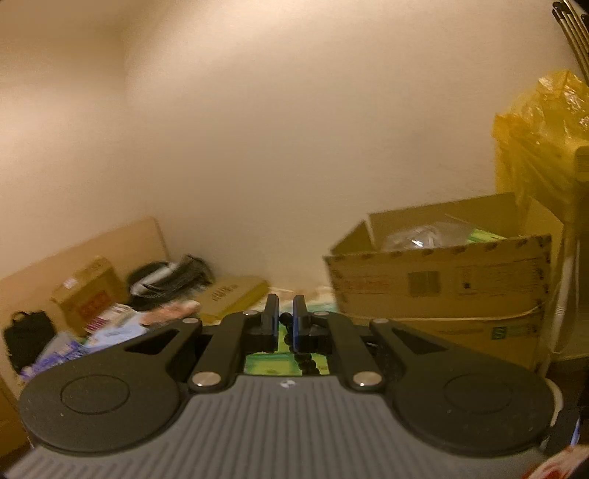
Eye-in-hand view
lens-to-point at (507, 132) distance: 0.43m
lens-to-point at (216, 77) distance: 1.16m
greater camera distance (the point at (474, 310), the point at (253, 142)): the point at (253, 142)
camera depth of the point at (372, 244): 0.70m
the point at (501, 332) distance from viewpoint: 0.33m
the point at (100, 234) depth estimate: 1.49m
